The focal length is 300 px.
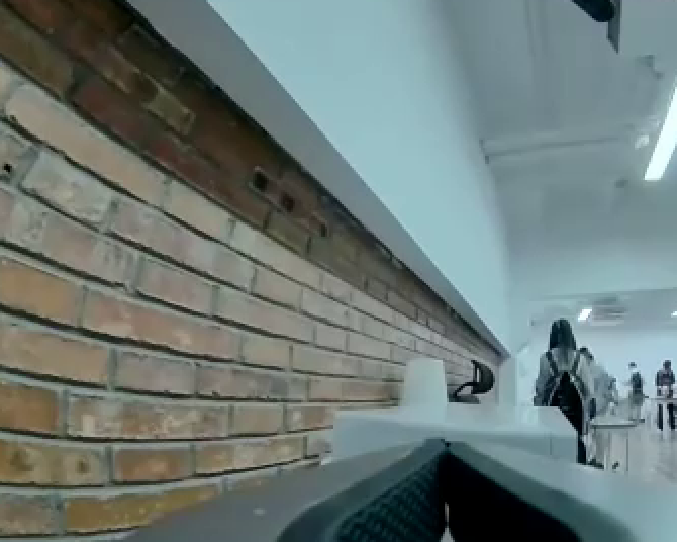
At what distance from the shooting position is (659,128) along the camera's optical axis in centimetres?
135.4

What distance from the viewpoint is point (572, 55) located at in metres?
1.440

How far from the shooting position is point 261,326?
55.9 centimetres

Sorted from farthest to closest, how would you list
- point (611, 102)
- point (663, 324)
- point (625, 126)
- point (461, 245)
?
point (663, 324) > point (611, 102) > point (625, 126) > point (461, 245)

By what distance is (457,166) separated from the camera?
4.375ft

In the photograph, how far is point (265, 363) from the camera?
55.5cm

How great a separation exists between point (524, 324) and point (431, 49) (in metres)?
3.043

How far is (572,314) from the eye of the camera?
146.98 inches

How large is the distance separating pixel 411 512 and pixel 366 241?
2.710 feet

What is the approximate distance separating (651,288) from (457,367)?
2.815 metres

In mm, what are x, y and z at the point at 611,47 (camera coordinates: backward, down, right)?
(-1250, -1591, 1664)

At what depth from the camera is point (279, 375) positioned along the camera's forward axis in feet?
1.893

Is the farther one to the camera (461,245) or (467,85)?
(467,85)

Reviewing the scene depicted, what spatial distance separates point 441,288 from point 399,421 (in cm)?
87.5

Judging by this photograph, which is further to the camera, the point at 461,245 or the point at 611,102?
the point at 611,102

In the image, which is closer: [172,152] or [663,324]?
[172,152]

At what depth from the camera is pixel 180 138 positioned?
0.460 metres

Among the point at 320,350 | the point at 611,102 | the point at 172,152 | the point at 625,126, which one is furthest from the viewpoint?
the point at 611,102

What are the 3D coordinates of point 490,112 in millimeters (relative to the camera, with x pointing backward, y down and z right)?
(-2103, -1318, 1136)

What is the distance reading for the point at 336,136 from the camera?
0.547 meters

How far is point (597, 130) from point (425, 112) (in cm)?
169.3

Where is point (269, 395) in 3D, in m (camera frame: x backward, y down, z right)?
(-0.550, 0.223, -0.133)

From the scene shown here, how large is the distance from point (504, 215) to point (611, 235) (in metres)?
1.341
